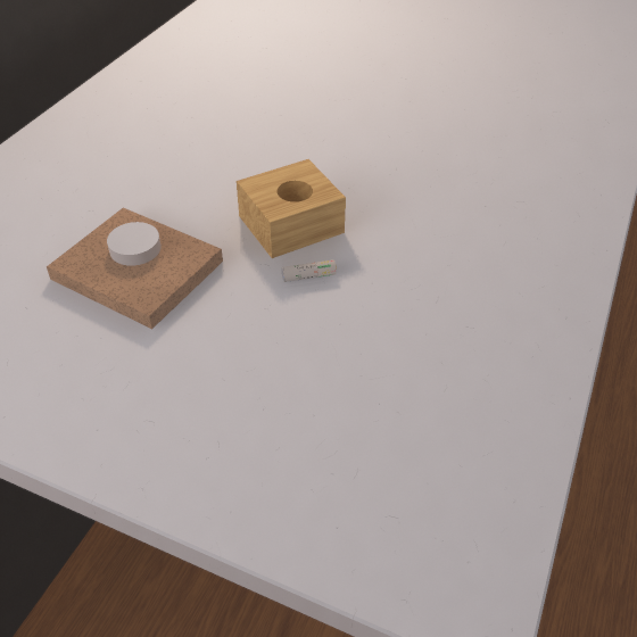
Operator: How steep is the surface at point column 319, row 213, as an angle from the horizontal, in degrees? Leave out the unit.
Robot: 89
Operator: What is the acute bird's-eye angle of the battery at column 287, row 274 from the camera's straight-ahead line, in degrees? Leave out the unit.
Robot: 77
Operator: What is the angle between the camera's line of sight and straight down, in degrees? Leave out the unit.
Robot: 44
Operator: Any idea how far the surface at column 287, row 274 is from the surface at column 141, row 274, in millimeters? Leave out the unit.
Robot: 132
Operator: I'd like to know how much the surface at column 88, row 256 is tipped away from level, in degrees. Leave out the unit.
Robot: 0
